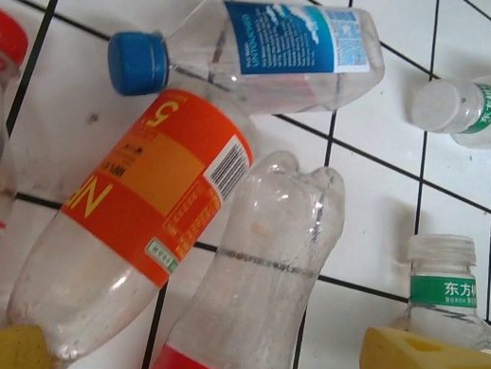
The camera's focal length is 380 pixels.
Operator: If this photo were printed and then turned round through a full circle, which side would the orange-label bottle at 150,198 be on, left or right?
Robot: Left.
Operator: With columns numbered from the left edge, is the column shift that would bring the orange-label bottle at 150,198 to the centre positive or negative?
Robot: Positive.
